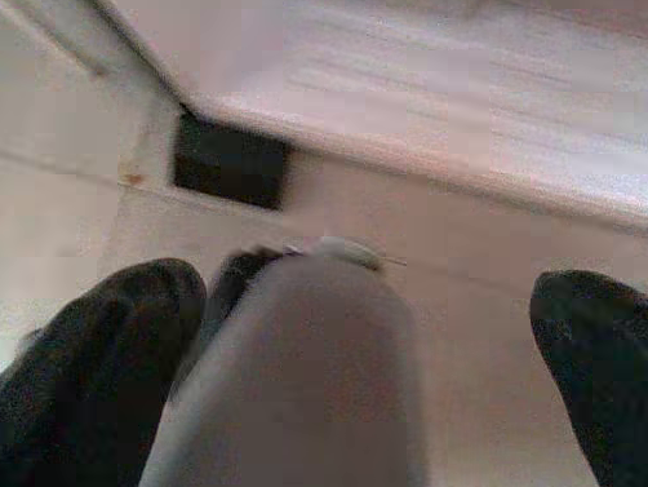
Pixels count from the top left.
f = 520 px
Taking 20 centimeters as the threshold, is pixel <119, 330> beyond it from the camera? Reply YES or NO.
NO
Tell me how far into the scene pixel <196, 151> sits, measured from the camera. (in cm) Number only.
45.4
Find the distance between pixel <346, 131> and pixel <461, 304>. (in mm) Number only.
188
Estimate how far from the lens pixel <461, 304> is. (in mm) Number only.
462
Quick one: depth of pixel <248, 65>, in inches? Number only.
15.0
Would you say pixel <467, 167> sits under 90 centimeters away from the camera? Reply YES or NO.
YES
